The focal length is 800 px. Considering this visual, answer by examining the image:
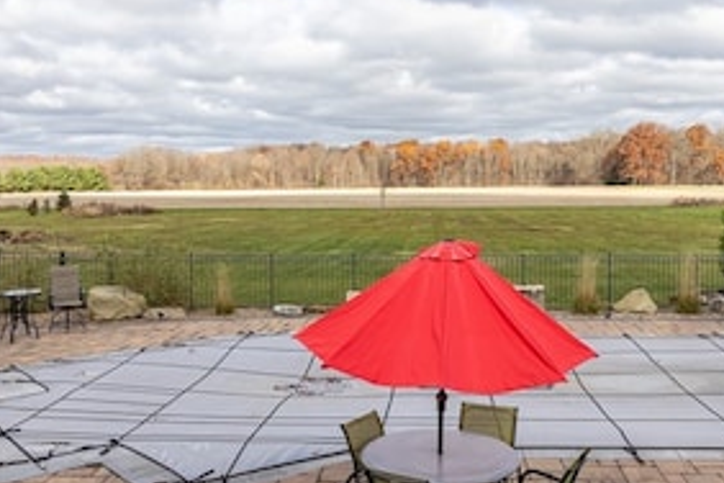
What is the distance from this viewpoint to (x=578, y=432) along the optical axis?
8913mm

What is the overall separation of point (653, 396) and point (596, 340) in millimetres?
3466

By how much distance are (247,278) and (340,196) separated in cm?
4553

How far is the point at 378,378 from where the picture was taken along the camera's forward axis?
5.23m

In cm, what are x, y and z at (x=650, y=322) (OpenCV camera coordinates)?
(569, 156, 1556)

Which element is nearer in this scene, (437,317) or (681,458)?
(437,317)

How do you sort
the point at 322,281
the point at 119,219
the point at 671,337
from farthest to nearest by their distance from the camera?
1. the point at 119,219
2. the point at 322,281
3. the point at 671,337

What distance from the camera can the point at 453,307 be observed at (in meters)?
5.54

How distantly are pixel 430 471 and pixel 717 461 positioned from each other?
3.63m

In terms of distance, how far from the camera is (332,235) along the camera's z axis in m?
40.0

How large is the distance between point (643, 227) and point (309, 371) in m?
33.9

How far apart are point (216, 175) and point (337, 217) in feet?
103

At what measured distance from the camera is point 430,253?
5981 mm

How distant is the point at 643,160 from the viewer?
238 feet

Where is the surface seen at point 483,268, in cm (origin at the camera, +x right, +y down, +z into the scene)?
(92, 19, 593)

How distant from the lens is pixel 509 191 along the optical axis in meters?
72.6

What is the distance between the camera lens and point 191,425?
9.32 metres

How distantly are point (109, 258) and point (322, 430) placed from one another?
36.1 ft

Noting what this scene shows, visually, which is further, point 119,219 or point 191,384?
point 119,219

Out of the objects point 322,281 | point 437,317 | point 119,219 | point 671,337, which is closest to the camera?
point 437,317

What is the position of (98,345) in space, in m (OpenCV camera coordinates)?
(-4.53, 1.76, 14.09)

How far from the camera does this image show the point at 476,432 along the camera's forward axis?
7.25m

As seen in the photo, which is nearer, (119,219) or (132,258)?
(132,258)
